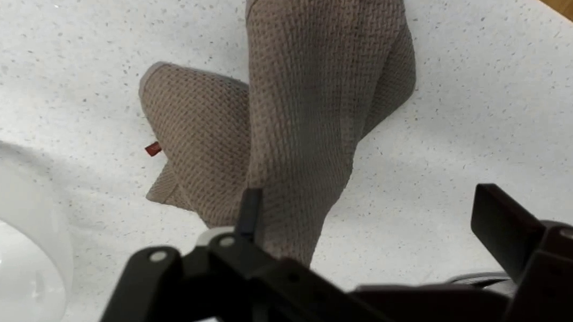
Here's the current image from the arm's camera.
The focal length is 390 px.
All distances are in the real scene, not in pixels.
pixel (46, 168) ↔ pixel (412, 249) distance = 15.8 in
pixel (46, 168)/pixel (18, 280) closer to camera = Pixel (46, 168)
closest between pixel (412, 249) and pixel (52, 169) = Pixel (52, 169)
